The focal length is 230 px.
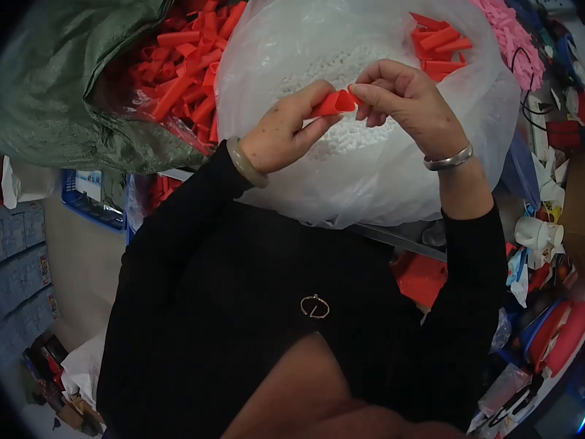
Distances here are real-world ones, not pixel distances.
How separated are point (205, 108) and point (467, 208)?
0.40 m

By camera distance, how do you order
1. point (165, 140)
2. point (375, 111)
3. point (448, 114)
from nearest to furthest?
point (448, 114) < point (375, 111) < point (165, 140)

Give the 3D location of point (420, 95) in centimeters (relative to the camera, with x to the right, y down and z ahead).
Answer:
(11.2, -11.1, 15.4)

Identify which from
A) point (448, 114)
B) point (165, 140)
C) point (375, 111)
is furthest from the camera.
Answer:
point (165, 140)

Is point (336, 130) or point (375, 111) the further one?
point (336, 130)

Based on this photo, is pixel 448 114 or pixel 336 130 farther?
pixel 336 130

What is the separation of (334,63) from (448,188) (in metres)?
0.31

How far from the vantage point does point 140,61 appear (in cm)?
25.6

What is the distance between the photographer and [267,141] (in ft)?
0.71

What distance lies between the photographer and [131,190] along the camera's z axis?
73.6cm

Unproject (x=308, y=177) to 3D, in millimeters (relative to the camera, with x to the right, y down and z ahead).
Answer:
(22, -62, 324)

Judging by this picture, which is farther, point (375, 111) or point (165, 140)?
point (165, 140)

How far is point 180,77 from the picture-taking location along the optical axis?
0.28 meters

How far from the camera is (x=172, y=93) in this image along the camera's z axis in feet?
0.93

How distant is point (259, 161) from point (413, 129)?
6.01 inches

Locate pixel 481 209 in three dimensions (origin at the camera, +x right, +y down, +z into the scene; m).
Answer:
(0.194, -0.010, 0.171)

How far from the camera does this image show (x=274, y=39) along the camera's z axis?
0.684 feet

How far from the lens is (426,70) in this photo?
0.983ft

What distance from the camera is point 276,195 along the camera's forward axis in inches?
12.70

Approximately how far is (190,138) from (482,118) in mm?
469

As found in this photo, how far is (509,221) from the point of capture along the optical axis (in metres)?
0.42

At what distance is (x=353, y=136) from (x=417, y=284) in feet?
1.82

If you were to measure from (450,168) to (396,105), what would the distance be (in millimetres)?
82
